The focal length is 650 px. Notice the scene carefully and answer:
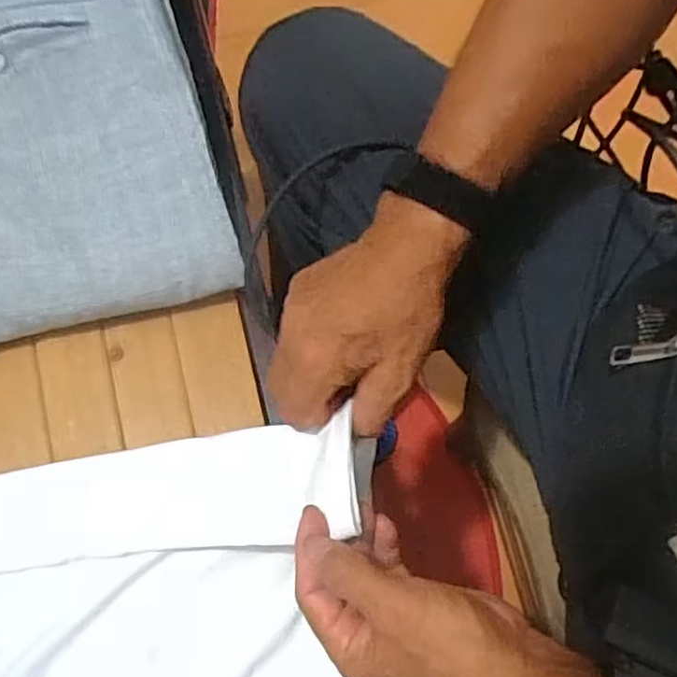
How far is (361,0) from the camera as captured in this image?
42.98 inches

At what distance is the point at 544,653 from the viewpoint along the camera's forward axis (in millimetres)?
300

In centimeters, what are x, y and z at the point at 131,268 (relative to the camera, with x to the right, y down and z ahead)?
(-14.0, -4.3, 46.1)

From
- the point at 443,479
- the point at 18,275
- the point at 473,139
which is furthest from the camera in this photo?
the point at 443,479

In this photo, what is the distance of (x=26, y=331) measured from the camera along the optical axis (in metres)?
0.462

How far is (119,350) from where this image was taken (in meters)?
0.478

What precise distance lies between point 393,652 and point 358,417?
0.446 feet

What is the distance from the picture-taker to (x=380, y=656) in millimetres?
302

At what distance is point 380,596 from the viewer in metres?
0.296

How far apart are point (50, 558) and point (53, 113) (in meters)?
0.308

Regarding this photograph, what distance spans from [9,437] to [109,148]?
21.4 cm

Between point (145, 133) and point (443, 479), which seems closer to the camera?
point (145, 133)

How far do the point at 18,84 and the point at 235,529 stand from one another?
0.344 m

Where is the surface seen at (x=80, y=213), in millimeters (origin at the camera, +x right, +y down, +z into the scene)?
(-177, -81, 477)

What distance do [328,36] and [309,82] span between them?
35 mm

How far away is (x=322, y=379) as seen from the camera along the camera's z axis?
369 millimetres

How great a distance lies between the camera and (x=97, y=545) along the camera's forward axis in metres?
0.417

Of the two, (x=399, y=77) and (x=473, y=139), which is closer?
(x=473, y=139)

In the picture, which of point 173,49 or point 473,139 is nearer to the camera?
point 473,139

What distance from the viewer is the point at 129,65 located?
1.617ft

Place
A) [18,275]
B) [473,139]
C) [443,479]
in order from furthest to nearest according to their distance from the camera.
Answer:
[443,479], [18,275], [473,139]

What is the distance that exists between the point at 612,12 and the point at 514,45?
45 mm

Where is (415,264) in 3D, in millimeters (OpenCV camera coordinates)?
(41, -36, 358)
